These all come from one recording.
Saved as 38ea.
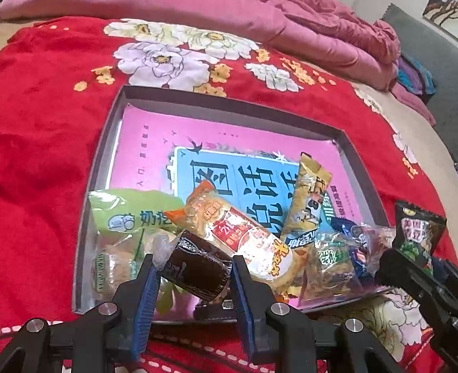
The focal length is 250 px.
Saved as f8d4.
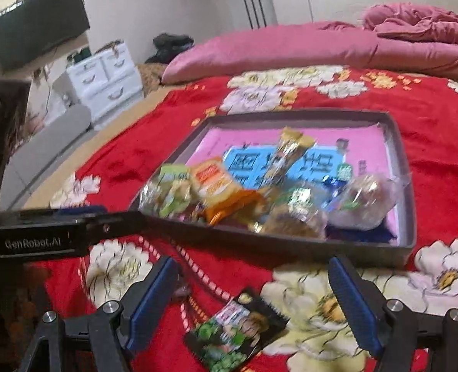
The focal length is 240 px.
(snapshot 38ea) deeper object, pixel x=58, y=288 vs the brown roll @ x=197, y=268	pixel x=58, y=288
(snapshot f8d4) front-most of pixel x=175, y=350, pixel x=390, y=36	pixel x=175, y=350
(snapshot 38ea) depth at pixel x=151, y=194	18.2 centimetres
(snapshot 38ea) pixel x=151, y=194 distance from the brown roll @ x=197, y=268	9.5 centimetres
